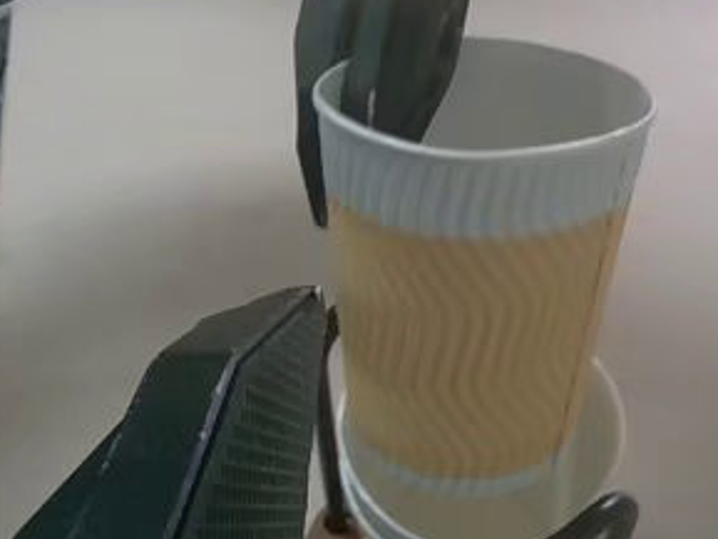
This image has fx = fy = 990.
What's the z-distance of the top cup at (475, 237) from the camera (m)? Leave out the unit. 0.181
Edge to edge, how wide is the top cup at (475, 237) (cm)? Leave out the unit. 5.8
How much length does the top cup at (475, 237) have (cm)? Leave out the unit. 10.1
